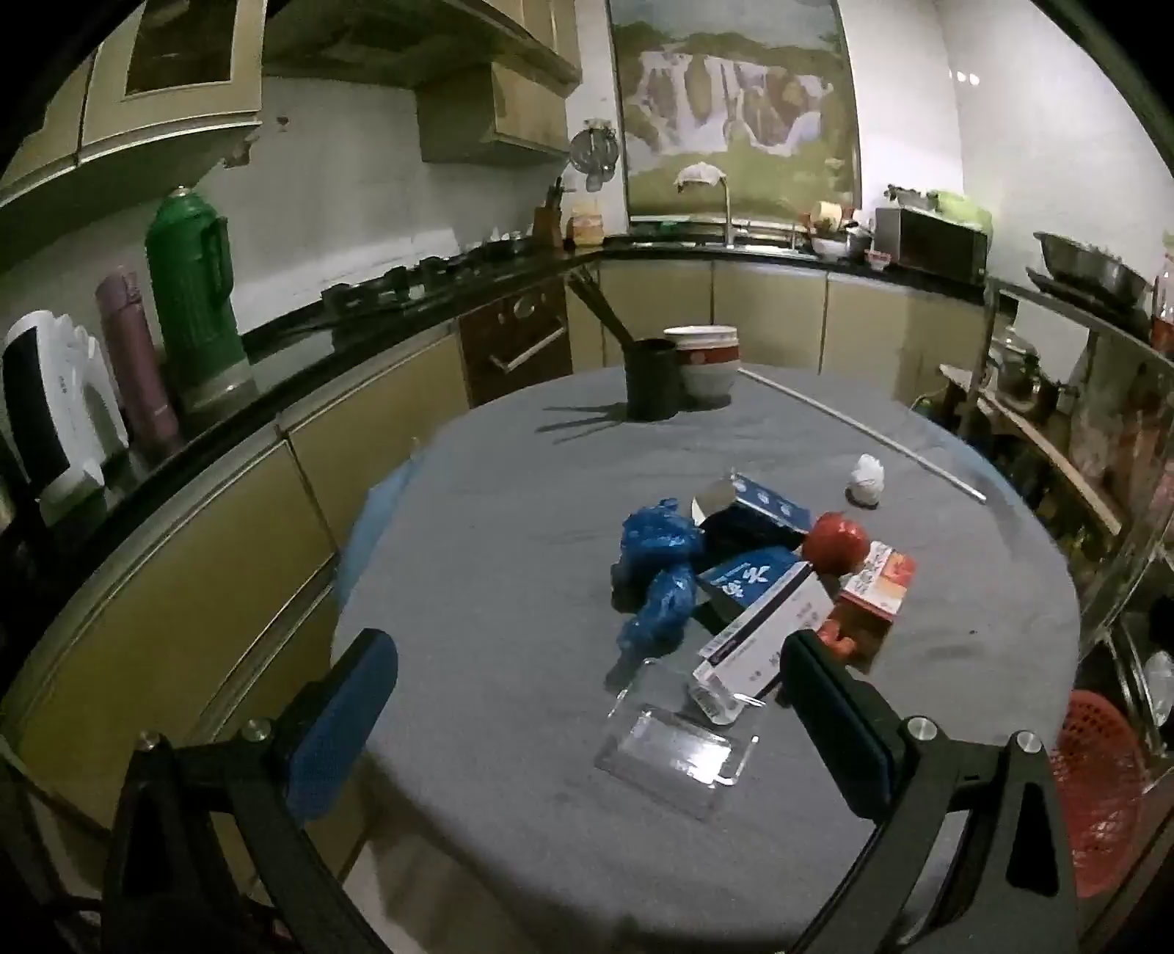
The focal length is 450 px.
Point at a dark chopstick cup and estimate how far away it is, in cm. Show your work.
Pixel: (650, 362)
Opposite edges: (625, 381), (680, 378)
Size in pixels = √((680 - 625)² + (381 - 378)²) = 55 px
Actual size ≈ 8.1 cm
Distance = focal length · actual size / size in pixels = 450 · 8.1 / 55 = 66.3 cm
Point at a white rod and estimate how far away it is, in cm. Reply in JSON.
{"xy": [874, 435], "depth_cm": 56.1}
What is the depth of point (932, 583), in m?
0.29
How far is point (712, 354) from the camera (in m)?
0.63
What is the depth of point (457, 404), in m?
0.83
